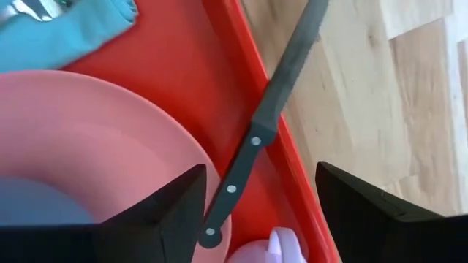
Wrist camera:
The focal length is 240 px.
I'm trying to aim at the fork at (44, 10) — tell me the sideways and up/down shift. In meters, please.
left 0.139 m, up 0.076 m
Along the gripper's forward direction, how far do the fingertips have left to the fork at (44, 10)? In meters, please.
approximately 0.077 m
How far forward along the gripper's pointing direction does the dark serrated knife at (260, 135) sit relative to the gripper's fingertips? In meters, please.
approximately 0.042 m
